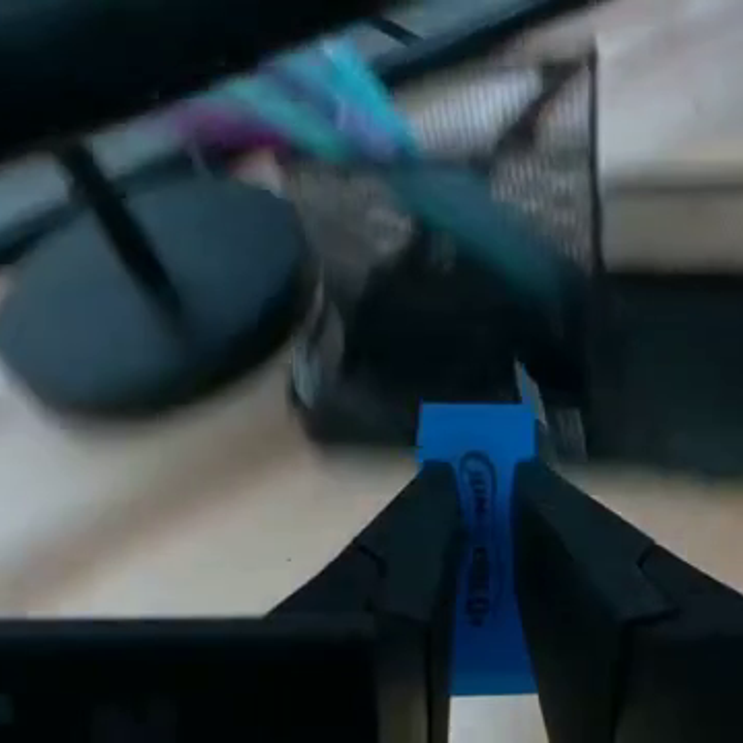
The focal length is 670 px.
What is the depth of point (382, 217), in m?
0.24
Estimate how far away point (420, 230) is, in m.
0.24
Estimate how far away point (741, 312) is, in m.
0.26
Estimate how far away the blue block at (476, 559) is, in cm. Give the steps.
Physical size ≈ 4.3 cm
Opposite edges: (476, 405), (476, 694)
Size in pixels = 694 − 405 = 289 px
Distance = focal length × physical size / size in pixels = 670 × 4.3 / 289 = 10.0 cm
